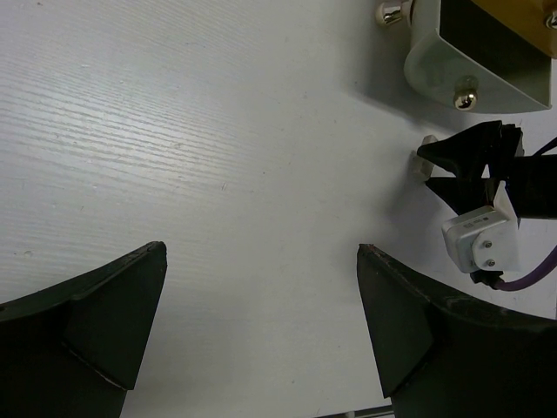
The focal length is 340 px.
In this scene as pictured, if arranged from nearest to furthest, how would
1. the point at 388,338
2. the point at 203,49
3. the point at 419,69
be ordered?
the point at 388,338, the point at 203,49, the point at 419,69

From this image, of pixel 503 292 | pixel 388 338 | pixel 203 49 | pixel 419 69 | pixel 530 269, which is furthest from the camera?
pixel 530 269

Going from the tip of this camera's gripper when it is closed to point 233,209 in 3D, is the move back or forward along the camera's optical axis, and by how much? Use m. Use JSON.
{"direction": "forward", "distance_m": 0.139}

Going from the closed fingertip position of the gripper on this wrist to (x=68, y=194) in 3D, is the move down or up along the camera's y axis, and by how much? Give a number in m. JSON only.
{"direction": "up", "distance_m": 0.029}

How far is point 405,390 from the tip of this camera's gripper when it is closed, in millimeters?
77

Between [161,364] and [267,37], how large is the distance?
28.8cm

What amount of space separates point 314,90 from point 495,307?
289mm

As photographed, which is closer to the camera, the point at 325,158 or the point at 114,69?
the point at 114,69

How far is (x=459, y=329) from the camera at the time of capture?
0.068 m

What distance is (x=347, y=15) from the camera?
1.163ft

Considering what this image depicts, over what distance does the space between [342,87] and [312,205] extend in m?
0.128

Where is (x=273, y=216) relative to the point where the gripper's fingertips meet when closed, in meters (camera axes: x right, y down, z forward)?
(0.007, -0.013, 0.158)

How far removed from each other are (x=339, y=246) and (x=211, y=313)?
0.472 ft

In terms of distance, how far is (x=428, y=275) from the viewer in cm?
41.8

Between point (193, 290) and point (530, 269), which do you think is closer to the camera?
point (193, 290)

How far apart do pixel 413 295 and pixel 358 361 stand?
0.305m

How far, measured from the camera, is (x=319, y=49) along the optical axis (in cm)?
33.6

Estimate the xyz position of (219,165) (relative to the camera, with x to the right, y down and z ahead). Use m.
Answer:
(-0.043, -0.039, 0.282)

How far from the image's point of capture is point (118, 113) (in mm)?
244

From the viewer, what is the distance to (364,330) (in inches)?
14.28

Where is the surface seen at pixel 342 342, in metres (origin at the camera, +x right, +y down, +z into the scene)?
(0.072, 0.133, 0.347)

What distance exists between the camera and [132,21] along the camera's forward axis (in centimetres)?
24.9

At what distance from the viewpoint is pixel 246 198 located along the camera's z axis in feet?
0.966

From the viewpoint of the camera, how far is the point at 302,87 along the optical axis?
0.325m

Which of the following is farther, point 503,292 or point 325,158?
point 503,292

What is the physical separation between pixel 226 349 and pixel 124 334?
19.0cm

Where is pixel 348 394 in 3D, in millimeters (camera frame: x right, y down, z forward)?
(79, 188, 351)
